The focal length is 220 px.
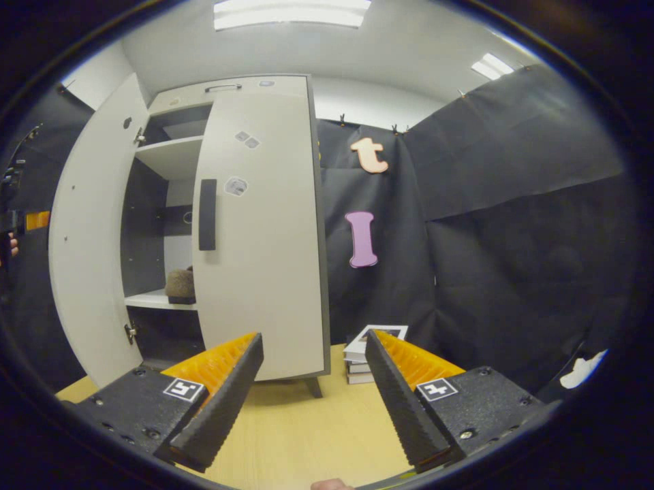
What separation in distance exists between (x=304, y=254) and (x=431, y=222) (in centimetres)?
89.7

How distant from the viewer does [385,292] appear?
1.078 m

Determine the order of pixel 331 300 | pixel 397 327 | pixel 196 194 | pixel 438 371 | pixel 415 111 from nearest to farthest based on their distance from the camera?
pixel 438 371
pixel 196 194
pixel 397 327
pixel 331 300
pixel 415 111

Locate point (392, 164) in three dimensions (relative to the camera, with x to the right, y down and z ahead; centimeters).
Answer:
(38.2, -52.7, 114.0)

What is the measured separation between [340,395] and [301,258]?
1.430 ft

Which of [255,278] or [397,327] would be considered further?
[397,327]

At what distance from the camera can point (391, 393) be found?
8.2 centimetres

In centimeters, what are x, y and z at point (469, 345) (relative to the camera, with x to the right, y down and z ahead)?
(76.4, 58.5, 84.4)

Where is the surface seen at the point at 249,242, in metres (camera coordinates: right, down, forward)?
(-0.147, -0.006, 0.397)

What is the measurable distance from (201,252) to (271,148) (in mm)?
293

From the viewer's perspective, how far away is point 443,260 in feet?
3.392

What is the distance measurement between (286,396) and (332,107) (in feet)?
5.504

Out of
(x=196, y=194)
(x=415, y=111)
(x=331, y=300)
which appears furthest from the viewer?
(x=415, y=111)

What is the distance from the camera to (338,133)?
1131 millimetres

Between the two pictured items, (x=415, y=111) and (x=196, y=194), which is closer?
(x=196, y=194)

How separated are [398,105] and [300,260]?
175.0cm

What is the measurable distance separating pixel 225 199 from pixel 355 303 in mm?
862

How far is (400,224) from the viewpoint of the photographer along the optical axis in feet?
3.623

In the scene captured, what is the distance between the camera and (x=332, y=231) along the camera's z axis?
1.024m

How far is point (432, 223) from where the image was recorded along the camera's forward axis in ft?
3.516

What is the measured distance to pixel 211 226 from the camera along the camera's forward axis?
0.340m

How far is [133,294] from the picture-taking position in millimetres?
390

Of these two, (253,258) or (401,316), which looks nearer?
(253,258)
